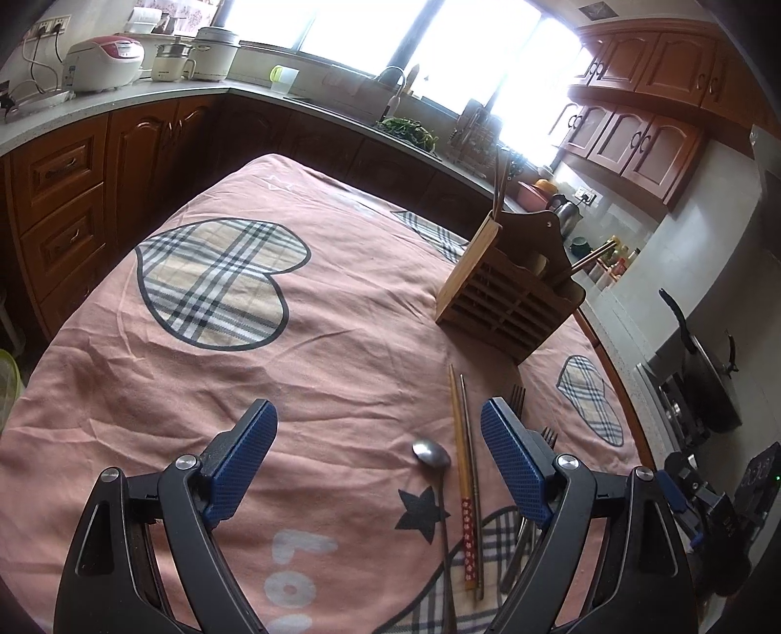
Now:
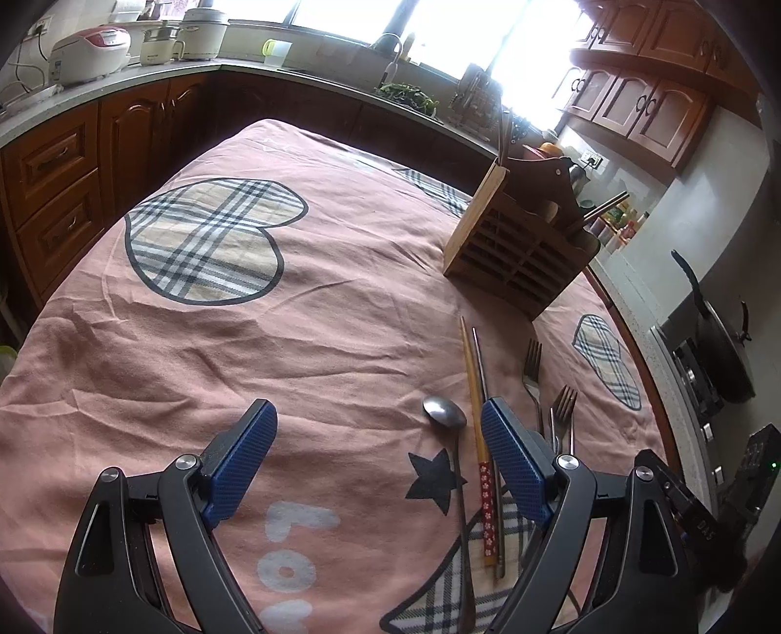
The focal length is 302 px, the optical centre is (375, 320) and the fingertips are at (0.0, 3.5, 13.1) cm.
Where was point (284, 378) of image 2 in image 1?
[289, 421]
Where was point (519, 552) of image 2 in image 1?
[498, 577]
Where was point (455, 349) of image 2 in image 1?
[444, 395]
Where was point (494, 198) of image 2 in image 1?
[486, 253]
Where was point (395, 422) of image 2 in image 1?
[387, 462]
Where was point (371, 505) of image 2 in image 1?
[365, 534]
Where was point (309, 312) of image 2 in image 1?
[311, 360]
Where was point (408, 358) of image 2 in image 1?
[400, 404]
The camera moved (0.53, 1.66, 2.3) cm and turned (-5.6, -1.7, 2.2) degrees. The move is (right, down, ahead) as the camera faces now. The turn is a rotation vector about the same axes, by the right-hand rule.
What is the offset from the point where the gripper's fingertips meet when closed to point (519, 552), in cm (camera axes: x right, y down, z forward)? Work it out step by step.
In image 1: (498, 577)
Lens distortion: too large to triangulate
Depth ≈ 15.0 cm
Right of the camera ≈ 10.4 cm
Down from the camera ≈ 16.7 cm
From the fingertips = (right, down, depth) − fingertips = (10.4, 16.7, 15.0) − (0.0, 3.5, 13.1) = (10.4, 13.2, 1.9) cm
Between the fingers? no
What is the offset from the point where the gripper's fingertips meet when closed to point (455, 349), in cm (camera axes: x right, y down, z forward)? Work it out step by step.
In image 1: (444, 395)
Lens distortion: too large to triangulate
Depth ≈ 25.8 cm
Right of the camera ≈ 7.0 cm
Down from the camera ≈ 2.5 cm
From the fingertips = (right, down, depth) − fingertips = (7.0, 2.5, 25.8) − (0.0, 3.5, 13.1) = (7.0, -1.0, 12.7) cm
Between the fingers? no
